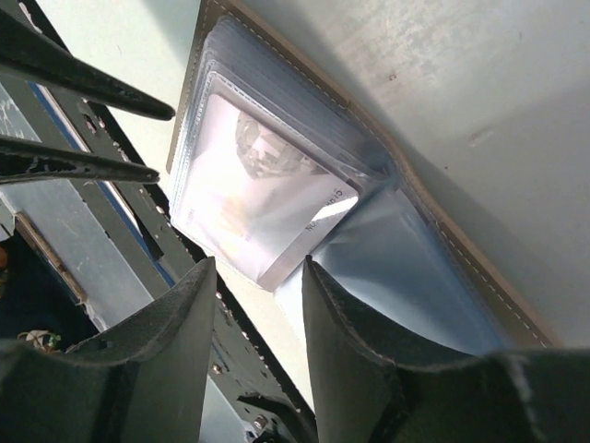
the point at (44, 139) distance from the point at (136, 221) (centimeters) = 11.5
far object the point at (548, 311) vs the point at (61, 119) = point at (61, 119)
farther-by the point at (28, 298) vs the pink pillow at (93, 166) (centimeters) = Can't see any pink pillow.
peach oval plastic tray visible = No.
